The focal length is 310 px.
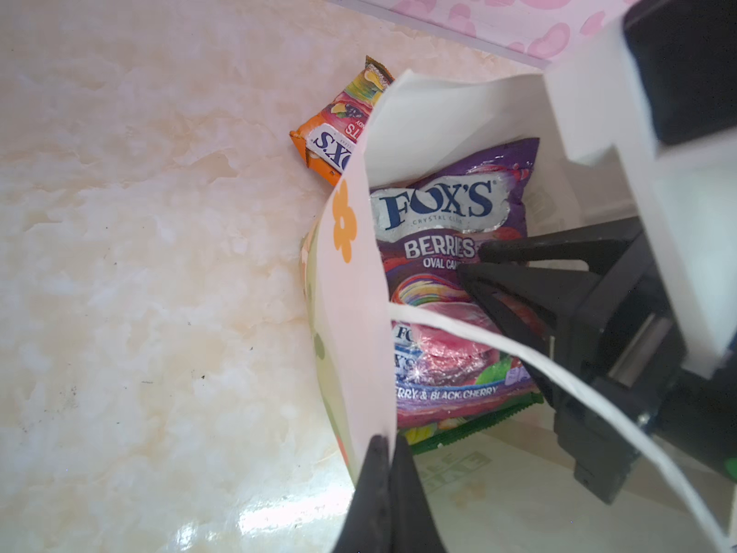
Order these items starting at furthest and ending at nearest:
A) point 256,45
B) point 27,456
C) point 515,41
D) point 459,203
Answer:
point 515,41 → point 256,45 → point 27,456 → point 459,203

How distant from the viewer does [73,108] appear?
29.5 centimetres

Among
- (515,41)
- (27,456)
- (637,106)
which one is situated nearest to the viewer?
(637,106)

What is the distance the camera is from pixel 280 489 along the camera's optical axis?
0.301 meters

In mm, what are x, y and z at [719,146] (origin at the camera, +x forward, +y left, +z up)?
(56, -69, 24)

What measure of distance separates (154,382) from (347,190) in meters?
0.279

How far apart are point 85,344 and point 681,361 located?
0.382 meters

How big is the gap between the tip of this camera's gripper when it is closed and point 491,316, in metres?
0.089

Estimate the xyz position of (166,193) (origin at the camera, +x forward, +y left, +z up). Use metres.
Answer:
(0.307, 0.190, 0.074)

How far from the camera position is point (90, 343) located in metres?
0.279

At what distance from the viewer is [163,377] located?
0.947ft

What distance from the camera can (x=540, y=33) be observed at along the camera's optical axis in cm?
45.7

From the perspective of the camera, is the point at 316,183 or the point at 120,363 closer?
the point at 120,363

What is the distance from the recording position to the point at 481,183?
0.193 meters

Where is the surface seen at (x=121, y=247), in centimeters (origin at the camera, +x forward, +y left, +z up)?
(29.3, 21.9, 2.5)

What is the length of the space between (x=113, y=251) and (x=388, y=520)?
0.329 meters

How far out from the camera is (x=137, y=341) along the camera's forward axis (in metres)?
0.287

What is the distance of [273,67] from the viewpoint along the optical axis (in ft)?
1.139

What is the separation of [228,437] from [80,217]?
8.82 inches

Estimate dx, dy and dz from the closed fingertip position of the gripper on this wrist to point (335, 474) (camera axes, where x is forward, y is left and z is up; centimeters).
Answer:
(21.9, 3.9, -13.6)

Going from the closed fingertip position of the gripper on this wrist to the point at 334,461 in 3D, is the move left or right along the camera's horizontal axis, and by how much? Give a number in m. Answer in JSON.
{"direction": "left", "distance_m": 0.040}

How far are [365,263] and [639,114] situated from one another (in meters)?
0.075

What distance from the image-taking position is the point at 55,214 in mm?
284

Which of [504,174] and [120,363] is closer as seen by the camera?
[504,174]

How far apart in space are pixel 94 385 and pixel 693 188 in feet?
1.262

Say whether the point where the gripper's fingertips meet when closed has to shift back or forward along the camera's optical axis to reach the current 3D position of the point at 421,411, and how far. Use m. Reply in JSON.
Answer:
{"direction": "forward", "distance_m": 0.065}

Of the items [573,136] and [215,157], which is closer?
[573,136]
